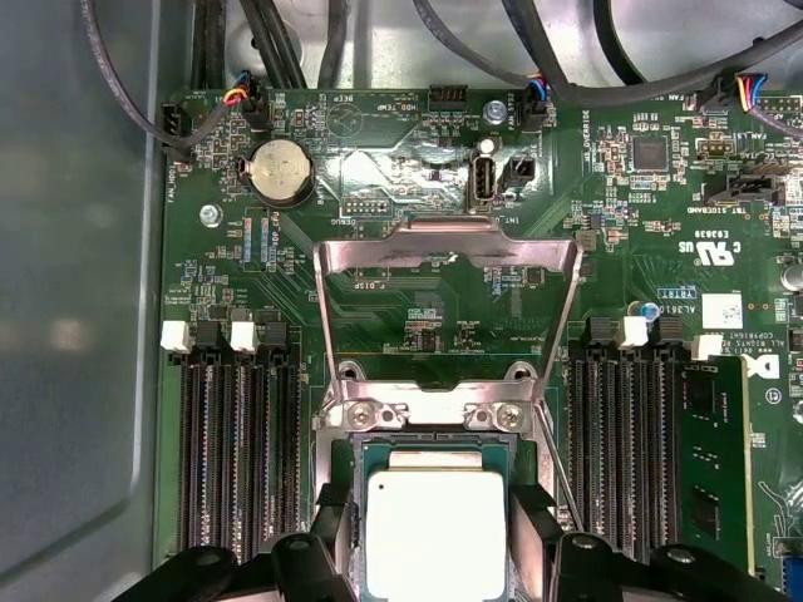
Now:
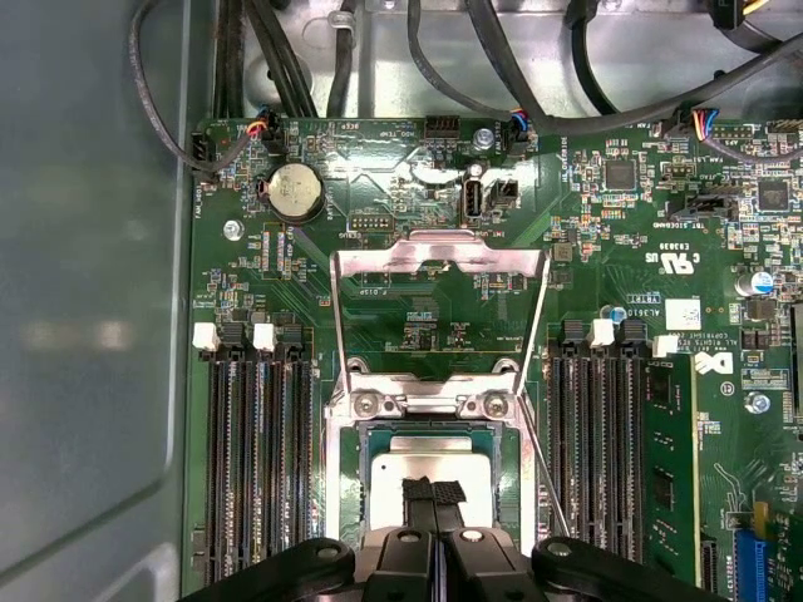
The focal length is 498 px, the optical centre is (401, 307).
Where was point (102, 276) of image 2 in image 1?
[44, 264]
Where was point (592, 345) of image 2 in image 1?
[622, 346]
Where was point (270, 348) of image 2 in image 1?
[250, 349]
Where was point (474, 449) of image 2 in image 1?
[485, 466]
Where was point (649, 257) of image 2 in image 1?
[683, 247]
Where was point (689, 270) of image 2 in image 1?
[729, 261]
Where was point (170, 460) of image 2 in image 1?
[136, 478]
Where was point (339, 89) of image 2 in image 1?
[332, 58]
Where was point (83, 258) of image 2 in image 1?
[16, 242]
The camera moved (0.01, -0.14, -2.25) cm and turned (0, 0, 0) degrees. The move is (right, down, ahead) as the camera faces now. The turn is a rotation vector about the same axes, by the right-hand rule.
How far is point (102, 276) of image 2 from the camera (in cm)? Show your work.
In image 1: (44, 264)
Lens distortion: small
Corrected for the turn = (44, 264) rotated by (0, 0, 0) degrees = (44, 264)
Shift in x = 44 − 102 = -58 px
Pixels from centre = 44 − 401 = -357 px
Depth = (focal length × move right − pixels from centre × move ahead) / shift = (498 × 0.01 − (-357) × (-2.25)) / (-58) = (4.98 − 803.25) / (-58) = -798.27 / (-58) = 13.8 cm
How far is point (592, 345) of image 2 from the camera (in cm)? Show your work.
In image 1: (622, 346)
Lens distortion: small
Corrected for the turn = (622, 346) rotated by (0, 0, 0) degrees = (622, 346)
Shift in x = 622 − 592 = 30 px
Pixels from centre = 622 − 401 = 221 px
Depth = (focal length × move right − pixels from centre × move ahead) / shift = (498 × 0.01 − 221 × (-2.25)) / 30 = (4.98 − (-497.25)) / 30 = 502.23 / 30 = 16.7 cm
